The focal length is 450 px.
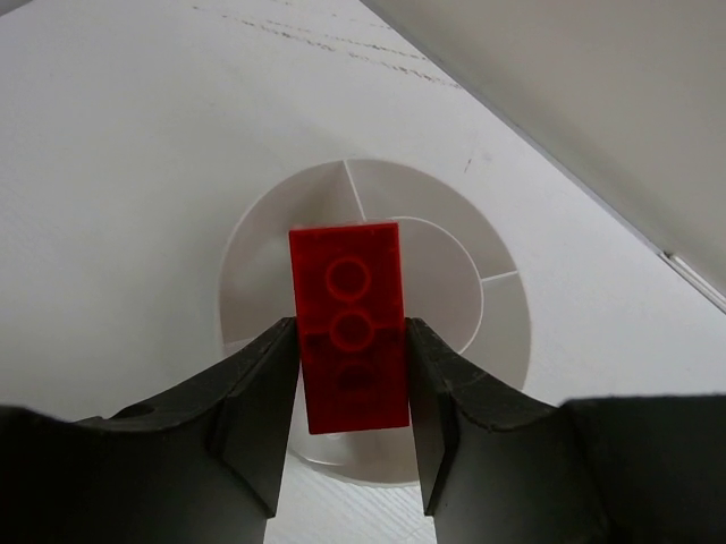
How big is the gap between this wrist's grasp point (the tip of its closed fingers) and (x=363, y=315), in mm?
22

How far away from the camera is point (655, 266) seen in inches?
15.86

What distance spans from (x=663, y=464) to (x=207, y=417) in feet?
0.196

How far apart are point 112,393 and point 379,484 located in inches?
5.98

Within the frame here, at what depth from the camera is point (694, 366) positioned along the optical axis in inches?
14.90

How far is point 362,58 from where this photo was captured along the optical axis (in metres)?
0.365

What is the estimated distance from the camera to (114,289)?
0.247m

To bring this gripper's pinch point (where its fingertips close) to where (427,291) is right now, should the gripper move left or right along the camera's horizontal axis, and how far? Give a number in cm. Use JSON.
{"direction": "right", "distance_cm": 3.4}

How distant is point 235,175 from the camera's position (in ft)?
0.961

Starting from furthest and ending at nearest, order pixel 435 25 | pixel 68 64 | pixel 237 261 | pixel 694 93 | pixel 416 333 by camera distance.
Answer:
pixel 435 25 → pixel 694 93 → pixel 68 64 → pixel 237 261 → pixel 416 333

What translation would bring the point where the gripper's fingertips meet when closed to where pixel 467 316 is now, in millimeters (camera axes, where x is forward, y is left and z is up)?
(35, -48, 0)

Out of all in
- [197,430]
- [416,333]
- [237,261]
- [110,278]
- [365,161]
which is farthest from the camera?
[110,278]

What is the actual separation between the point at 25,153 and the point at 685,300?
0.520m

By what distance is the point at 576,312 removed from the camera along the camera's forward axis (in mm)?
354

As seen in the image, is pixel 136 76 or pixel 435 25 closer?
pixel 136 76

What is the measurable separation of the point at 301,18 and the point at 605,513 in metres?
0.403

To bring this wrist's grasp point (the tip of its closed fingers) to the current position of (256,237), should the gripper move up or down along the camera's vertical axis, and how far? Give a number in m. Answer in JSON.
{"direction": "up", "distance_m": 0.034}

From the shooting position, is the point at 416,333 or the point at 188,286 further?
the point at 188,286

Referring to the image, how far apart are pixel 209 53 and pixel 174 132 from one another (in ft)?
0.239

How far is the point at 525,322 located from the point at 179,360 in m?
0.186

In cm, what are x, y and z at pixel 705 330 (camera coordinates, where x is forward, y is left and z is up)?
(39.8, -30.7, -4.7)

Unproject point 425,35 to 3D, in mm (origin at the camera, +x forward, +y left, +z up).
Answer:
(411, -56, 227)

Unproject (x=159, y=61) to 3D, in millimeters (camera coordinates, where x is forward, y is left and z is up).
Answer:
(301, 142, 148)

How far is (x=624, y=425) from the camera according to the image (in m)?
0.032

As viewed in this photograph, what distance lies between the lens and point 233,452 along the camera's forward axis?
0.259 feet

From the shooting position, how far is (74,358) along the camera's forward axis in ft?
0.755

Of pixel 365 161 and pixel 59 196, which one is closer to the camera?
pixel 365 161
